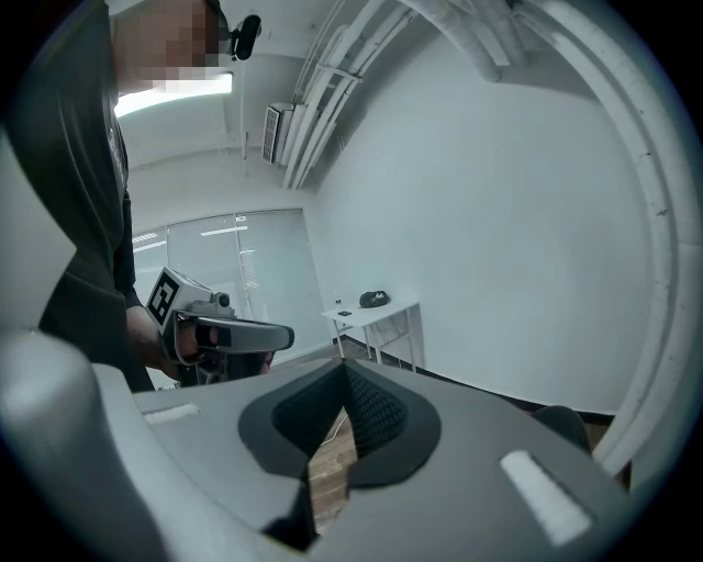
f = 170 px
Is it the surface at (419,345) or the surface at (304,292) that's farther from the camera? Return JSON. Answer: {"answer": "surface at (304,292)"}
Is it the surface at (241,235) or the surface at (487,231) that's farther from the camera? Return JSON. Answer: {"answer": "surface at (241,235)"}
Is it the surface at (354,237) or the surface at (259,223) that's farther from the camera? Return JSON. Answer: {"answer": "surface at (259,223)"}
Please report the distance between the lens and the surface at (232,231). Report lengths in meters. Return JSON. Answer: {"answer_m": 2.2}
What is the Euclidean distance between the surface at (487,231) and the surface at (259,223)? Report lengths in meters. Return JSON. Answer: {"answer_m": 2.8}
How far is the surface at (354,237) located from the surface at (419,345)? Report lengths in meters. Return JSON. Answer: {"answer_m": 1.4}
